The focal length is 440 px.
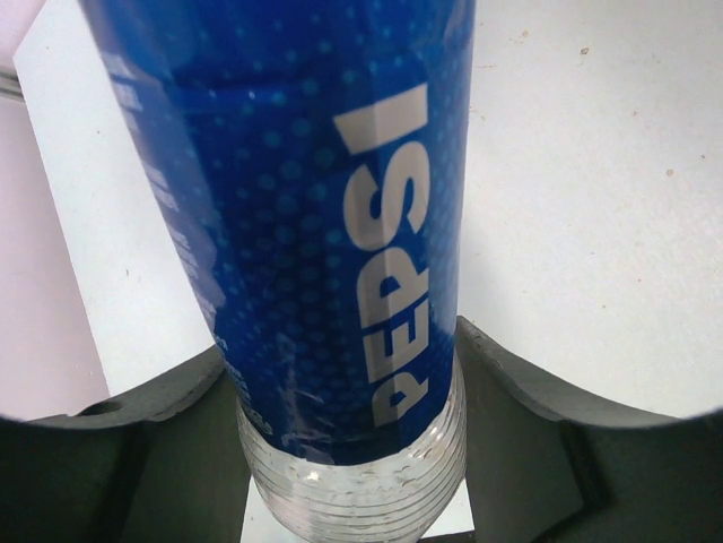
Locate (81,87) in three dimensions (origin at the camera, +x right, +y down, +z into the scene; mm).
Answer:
(-341, -225, 524)

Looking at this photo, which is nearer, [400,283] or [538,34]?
[400,283]

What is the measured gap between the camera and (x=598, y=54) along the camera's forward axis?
0.249 m

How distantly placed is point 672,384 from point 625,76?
6.74 inches

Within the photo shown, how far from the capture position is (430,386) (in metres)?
0.092

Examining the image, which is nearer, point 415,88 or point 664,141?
point 415,88

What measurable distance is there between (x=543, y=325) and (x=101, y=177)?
19.92 inches

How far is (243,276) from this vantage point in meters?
0.063

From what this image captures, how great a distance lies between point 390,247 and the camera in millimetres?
64

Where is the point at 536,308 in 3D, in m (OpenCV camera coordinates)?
(0.106, 0.021, 0.273)

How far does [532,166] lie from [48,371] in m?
0.590

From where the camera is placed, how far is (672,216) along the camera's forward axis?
235mm

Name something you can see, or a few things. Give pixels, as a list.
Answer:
- clear blue-labelled water bottle [328,216]

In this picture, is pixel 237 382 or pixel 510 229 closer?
pixel 237 382

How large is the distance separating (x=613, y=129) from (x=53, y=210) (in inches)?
27.47

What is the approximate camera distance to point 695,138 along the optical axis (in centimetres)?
22.8

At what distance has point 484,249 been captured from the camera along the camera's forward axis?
11.33 inches

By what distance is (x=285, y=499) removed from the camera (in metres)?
0.103
